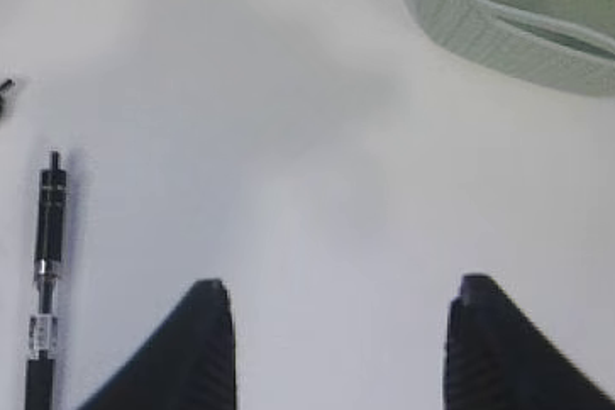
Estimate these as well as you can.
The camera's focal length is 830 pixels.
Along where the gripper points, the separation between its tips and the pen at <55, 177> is 0.241 metres.
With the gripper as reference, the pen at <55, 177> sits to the left.
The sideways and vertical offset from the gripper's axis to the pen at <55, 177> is 0.125 metres to the left and 0.105 metres down.
